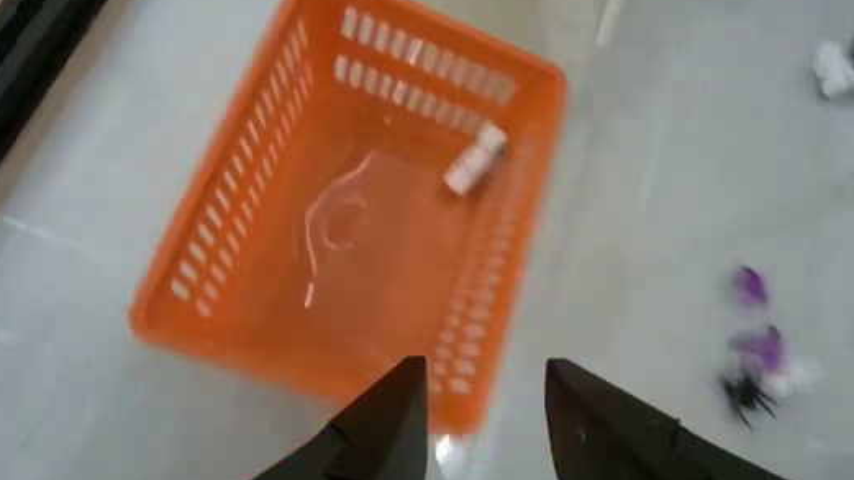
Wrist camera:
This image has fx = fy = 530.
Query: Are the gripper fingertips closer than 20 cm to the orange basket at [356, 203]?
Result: Yes.
